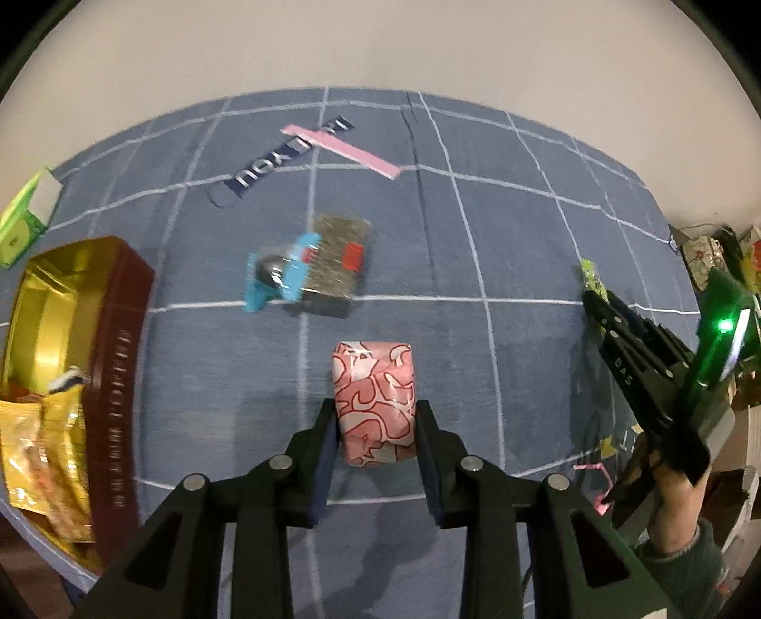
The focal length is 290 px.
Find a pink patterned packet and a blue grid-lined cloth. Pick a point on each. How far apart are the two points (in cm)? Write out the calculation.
Pink patterned packet: at (374, 374), depth ≈ 11.3 cm
Blue grid-lined cloth: at (487, 222), depth ≈ 22.6 cm
Gap across the image ≈ 14.6 cm
Depth gap = 22.6 − 11.3 = 11.3 cm
Straight-line distance = √(gap across the image² + depth gap²) = √(14.6² + 11.3²) = 18.5 cm
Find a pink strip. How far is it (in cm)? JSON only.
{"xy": [318, 138], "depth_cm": 23.7}
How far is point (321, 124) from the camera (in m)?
0.245
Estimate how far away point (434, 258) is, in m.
0.207
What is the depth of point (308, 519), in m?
0.061
